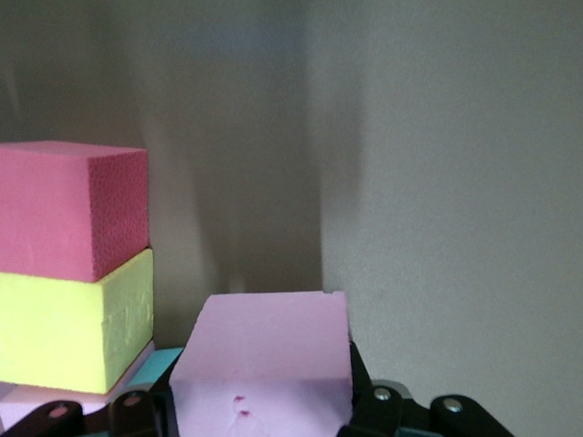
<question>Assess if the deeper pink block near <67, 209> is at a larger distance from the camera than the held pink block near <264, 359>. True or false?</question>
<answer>True</answer>
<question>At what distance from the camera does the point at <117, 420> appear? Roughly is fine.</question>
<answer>10 cm</answer>
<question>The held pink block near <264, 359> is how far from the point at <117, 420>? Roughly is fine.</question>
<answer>5 cm</answer>
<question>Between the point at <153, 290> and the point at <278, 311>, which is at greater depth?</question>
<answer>The point at <153, 290></answer>
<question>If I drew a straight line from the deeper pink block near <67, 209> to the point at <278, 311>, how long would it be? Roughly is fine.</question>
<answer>11 cm</answer>
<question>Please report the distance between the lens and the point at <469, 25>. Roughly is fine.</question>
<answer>20 cm</answer>
